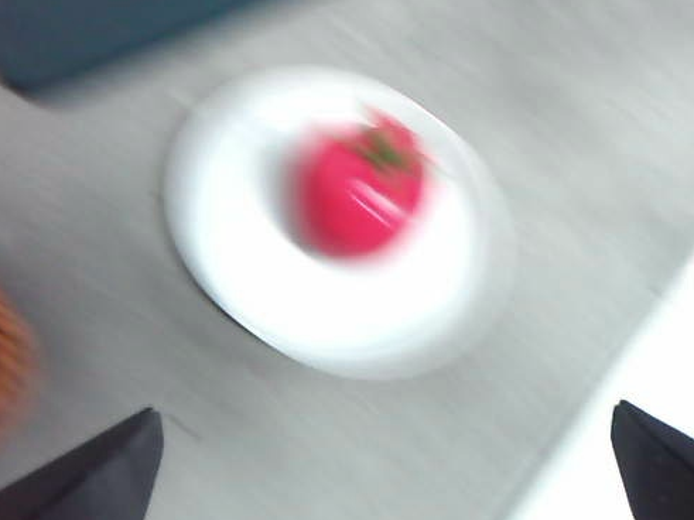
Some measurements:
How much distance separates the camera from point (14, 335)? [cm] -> Its depth is about 25.1 cm.
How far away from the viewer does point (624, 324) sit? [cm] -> I'd estimate 41.3 cm.
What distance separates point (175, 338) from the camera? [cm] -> Depth: 32.8 cm.
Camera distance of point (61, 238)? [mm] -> About 332 mm from the camera.
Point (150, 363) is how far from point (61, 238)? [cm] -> Approximately 7.8 cm.
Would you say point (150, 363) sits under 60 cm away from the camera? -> Yes
